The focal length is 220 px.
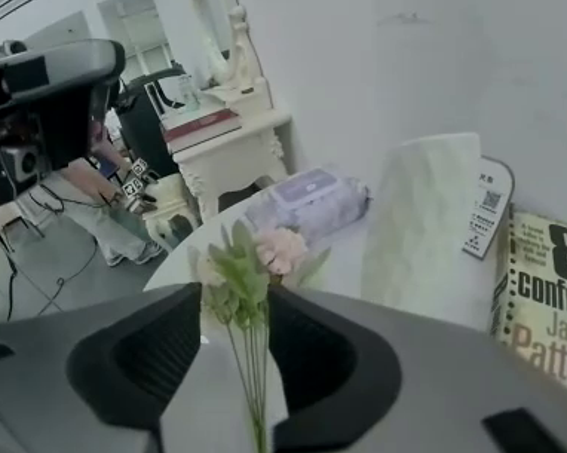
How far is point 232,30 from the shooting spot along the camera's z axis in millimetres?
662

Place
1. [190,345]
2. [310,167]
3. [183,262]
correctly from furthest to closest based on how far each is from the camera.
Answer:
[310,167]
[183,262]
[190,345]

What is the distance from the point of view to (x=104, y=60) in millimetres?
86

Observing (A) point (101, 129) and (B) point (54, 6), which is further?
(B) point (54, 6)

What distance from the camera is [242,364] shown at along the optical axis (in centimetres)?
21.9

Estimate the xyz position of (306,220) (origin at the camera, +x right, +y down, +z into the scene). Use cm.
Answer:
(3.0, -0.7, 29.9)

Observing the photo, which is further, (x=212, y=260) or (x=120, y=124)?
(x=120, y=124)

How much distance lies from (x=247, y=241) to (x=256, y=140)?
0.682 meters

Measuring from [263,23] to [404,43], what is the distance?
53.8 cm

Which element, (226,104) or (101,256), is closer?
(226,104)

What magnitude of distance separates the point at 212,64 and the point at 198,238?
3.964 ft

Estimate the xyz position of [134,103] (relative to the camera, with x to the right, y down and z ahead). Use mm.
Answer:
(-1113, -907, 1263)

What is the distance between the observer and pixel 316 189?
12.47 inches

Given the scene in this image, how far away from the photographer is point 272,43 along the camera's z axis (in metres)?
0.608

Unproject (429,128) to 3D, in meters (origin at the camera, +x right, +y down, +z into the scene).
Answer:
(0.291, -0.171, 0.383)

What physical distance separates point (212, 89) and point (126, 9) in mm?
3477

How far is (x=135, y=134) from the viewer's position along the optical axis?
1.454m

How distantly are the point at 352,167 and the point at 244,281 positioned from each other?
0.548 meters

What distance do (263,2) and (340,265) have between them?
80.2 cm

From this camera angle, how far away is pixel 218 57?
100.3cm

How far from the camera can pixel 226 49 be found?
37.03 inches

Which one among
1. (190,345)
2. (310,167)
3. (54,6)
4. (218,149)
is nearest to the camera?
(190,345)

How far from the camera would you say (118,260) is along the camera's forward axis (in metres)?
1.469
